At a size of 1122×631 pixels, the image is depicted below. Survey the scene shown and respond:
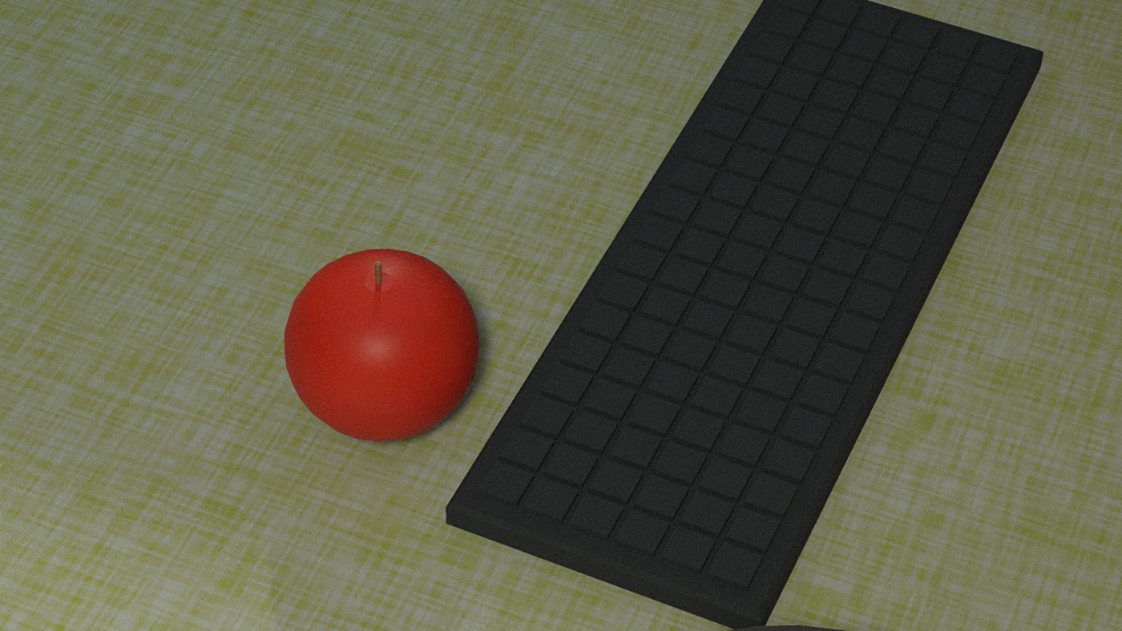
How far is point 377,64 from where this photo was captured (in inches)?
46.51

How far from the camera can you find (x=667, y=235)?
1.08m

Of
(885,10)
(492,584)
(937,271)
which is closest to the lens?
(492,584)

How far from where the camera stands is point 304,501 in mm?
1002

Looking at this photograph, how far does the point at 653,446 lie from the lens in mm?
1002

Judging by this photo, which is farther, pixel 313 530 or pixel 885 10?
pixel 885 10

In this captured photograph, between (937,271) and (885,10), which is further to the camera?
(885,10)

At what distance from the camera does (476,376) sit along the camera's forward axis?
1048mm

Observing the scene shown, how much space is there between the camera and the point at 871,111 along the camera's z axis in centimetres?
113.8

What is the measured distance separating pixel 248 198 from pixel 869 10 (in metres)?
0.30

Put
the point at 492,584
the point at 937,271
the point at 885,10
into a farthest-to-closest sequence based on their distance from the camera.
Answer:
1. the point at 885,10
2. the point at 937,271
3. the point at 492,584

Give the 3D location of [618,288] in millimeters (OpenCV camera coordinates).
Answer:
(24, -11, 1061)

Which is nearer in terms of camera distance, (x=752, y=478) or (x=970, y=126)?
(x=752, y=478)

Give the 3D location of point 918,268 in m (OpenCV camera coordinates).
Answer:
(0.150, -0.020, 1.075)

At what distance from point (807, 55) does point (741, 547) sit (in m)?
0.28

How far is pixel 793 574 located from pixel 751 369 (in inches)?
3.66

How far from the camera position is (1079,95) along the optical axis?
1174 millimetres

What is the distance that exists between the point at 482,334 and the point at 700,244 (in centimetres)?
10.0

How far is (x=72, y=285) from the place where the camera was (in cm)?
108.1

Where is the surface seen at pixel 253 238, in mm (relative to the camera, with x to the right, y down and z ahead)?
(-132, -33, 1102)

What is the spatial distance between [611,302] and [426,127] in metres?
0.15

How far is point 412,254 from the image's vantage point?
3.306 ft

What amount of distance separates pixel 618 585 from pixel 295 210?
247mm
